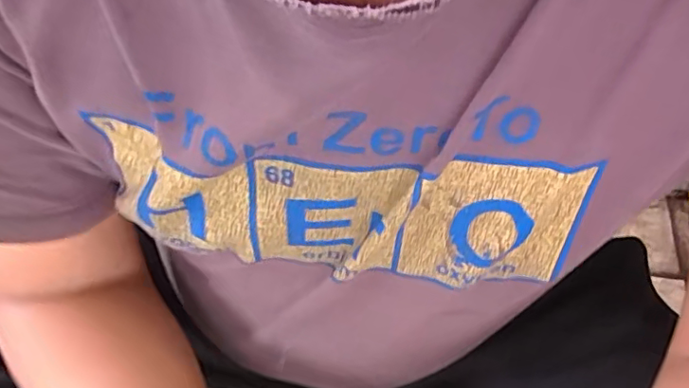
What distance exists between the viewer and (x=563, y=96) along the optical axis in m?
0.209

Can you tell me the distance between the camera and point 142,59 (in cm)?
22.5

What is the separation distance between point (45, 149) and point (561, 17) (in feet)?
0.803

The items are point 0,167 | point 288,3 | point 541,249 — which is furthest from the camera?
point 0,167

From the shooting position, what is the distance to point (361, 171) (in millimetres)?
258

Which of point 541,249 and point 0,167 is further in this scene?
point 0,167

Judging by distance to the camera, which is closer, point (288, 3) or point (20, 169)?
point (288, 3)

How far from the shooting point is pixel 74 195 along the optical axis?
13.02 inches

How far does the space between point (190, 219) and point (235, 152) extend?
7.5cm

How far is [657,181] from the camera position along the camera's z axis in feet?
0.743

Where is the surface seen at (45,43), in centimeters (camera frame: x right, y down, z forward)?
(-10.4, -5.2, 23.3)

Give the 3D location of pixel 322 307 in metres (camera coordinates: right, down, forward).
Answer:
(-0.011, 0.071, 0.343)

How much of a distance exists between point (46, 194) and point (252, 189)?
0.390 ft

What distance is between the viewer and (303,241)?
0.298m

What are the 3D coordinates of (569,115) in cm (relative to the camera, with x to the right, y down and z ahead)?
(9.0, -3.1, 21.3)

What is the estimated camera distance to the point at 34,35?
0.231 metres

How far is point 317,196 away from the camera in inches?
10.54

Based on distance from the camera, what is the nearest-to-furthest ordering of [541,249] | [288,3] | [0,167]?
[288,3]
[541,249]
[0,167]

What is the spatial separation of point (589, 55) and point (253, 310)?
26.3cm

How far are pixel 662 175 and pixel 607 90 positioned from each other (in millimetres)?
54

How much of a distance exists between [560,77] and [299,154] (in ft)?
0.376

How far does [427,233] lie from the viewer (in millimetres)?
279
